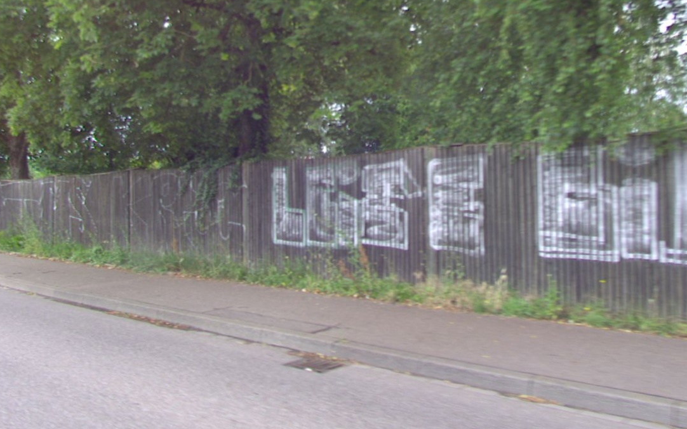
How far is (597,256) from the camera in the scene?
7000 mm

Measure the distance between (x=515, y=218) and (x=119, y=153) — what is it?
42.4 ft

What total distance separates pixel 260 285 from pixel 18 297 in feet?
12.9

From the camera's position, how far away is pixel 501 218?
25.7 feet

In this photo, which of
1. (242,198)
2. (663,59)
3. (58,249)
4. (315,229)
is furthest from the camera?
(58,249)

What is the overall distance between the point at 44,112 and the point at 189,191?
3.02 meters

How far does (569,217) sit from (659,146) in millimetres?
1229

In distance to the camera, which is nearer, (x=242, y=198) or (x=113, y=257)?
(x=242, y=198)

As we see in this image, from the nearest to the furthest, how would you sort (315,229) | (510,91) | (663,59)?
(663,59)
(510,91)
(315,229)

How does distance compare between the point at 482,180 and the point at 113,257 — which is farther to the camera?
the point at 113,257

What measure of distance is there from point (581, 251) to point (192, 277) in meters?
6.51

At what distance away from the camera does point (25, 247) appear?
1602 centimetres

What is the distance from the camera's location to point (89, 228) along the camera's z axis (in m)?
15.3

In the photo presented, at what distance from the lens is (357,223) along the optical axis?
889 centimetres

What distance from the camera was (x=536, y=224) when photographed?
761 cm

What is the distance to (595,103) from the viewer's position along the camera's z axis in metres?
6.69

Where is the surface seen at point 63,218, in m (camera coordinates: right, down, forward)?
(-7.10, 0.09, 16.27)

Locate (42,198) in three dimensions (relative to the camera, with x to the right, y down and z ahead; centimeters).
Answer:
(-804, -42, 1715)

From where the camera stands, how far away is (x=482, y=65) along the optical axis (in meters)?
7.92

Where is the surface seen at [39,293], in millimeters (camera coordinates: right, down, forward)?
(-4853, 1219, 10276)

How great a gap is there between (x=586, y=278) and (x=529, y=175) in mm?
1326

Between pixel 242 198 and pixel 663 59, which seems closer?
pixel 663 59

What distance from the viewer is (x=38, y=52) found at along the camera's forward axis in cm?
1031
